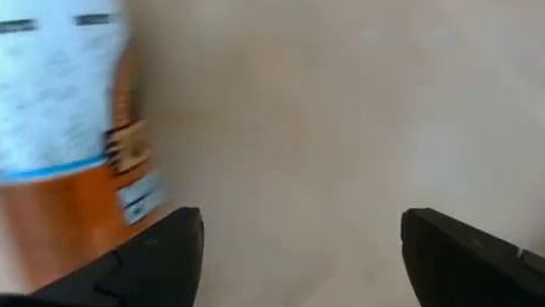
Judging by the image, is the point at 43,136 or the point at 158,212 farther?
the point at 158,212

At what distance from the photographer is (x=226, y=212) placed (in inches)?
6.60

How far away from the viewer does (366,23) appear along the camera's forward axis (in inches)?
5.52

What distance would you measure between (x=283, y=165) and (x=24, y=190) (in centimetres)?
9.2

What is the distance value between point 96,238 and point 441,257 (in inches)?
3.95

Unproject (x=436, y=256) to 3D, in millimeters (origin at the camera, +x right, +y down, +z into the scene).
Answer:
(36, 23, 87)

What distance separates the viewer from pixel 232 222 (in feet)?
0.56

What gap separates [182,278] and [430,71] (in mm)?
116

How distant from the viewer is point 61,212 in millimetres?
116

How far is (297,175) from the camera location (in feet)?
0.53

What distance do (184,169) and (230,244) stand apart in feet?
0.14

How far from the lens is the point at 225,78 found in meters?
0.14

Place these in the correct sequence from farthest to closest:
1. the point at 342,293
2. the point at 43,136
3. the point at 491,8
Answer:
the point at 342,293, the point at 491,8, the point at 43,136

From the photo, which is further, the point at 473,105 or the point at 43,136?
the point at 473,105

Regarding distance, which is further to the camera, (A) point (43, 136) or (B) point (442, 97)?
(B) point (442, 97)

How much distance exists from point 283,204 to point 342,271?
44 millimetres

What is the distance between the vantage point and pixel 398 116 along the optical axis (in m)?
0.15

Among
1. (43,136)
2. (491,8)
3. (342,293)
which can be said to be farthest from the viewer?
(342,293)

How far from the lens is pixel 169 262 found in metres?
0.08

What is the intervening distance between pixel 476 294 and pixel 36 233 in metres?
0.12

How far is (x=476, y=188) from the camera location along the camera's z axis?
0.538 ft

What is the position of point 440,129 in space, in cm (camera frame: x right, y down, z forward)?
(6.7, -1.0, 15.5)

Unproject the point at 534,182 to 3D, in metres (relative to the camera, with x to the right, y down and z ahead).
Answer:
(0.110, 0.012, 0.163)
